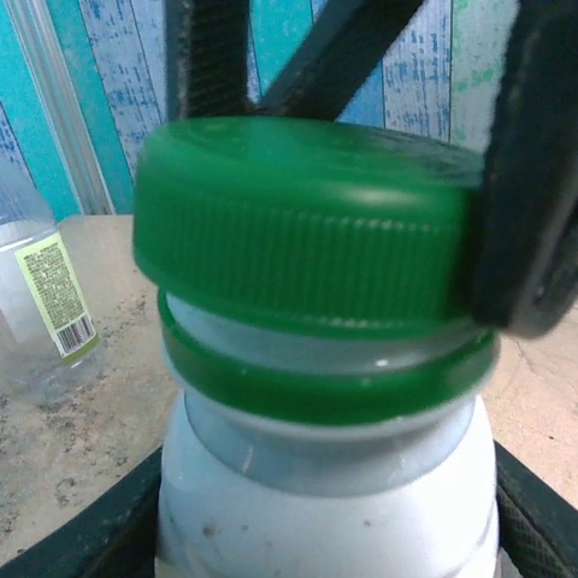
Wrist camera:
Prompt: For an observer way out past the bottle at [0, 246] and the dark green cap at [311, 228], facing the camera, which would be the foreground object, the bottle at [0, 246] or the dark green cap at [311, 228]?
Response: the bottle

Prompt: If the dark green cap at [311, 228] is handed over to where the bottle at [0, 246] sits, which way does it travel in the image, right or left?
Response: left

Prompt: For someone standing behind the camera and facing the same way, is the bottle at [0, 246] to their left or right of the dark green cap at [311, 228]?
Response: left

Prompt: When painting this scene from back to front, would the bottle at [0, 246] be painted before the dark green cap at [311, 228]?
Response: yes

